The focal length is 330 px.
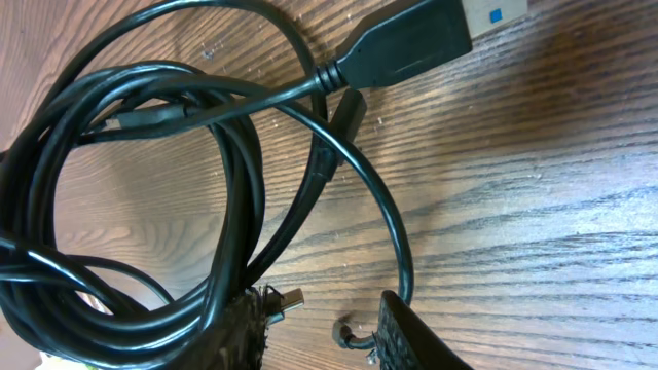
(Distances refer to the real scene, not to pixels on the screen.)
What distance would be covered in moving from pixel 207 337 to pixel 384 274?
0.359ft

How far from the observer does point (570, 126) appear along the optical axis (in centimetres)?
9.2

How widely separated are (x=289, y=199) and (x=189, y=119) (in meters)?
0.073

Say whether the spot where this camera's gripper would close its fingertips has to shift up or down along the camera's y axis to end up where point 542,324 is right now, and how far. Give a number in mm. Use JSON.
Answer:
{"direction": "down", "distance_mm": 18}

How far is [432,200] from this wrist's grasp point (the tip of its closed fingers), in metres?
0.059

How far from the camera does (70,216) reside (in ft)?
1.595

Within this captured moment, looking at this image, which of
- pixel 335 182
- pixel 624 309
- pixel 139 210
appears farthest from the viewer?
pixel 139 210

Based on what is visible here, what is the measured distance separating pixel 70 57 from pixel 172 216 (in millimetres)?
141

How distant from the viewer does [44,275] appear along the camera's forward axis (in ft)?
0.380

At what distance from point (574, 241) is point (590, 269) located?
0.011 m

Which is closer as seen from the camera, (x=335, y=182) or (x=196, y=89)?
(x=196, y=89)

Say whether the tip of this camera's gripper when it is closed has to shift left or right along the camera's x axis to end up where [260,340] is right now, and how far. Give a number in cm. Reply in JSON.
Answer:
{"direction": "left", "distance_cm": 1.8}

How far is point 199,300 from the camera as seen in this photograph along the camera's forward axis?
0.108 m

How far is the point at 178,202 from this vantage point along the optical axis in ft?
0.836

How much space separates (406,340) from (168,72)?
120 mm

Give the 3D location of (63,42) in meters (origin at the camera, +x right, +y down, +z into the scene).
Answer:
(-0.195, -0.104, 0.244)

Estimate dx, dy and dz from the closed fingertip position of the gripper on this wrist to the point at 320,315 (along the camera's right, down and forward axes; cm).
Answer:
(-0.4, 4.8, 11.5)

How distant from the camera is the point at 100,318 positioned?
119 mm

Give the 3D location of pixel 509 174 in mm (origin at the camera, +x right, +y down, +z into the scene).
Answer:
(59, -3, 107)

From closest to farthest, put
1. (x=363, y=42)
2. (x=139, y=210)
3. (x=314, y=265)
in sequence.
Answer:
(x=363, y=42) < (x=314, y=265) < (x=139, y=210)

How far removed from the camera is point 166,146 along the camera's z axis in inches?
8.89

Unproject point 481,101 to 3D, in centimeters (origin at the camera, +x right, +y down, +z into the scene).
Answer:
(4.8, -2.5, 10.2)

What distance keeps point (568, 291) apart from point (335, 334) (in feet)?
0.434

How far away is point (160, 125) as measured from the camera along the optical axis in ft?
0.401

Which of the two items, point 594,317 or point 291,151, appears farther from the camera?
point 291,151

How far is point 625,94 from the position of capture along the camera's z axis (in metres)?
0.082

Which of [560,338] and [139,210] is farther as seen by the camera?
[139,210]
